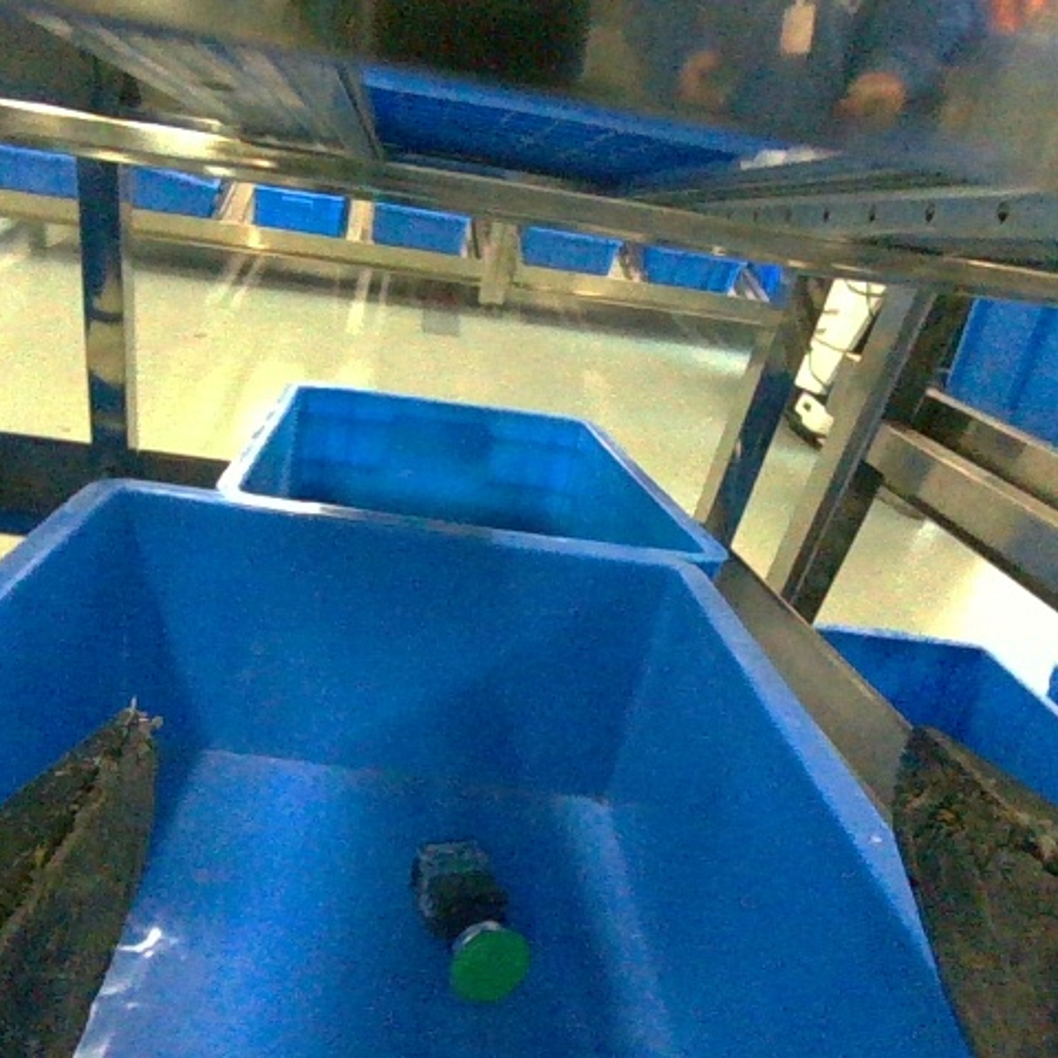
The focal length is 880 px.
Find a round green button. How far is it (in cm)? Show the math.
Pixel: (492, 953)
Edge pixels: (454, 957), (528, 969)
Size in the image = sqrt((528 - 454)^2 + (969 - 957)^2) = 75 px
Physical size: about 3.7 cm
Depth = focal length * physical size / size in the image = 880 * 3.7 / 75 = 43.4 cm
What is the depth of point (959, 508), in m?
0.745
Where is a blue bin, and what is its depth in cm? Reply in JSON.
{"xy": [349, 450], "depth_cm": 93.7}
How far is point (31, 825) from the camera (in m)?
0.077
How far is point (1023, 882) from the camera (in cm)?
7.8
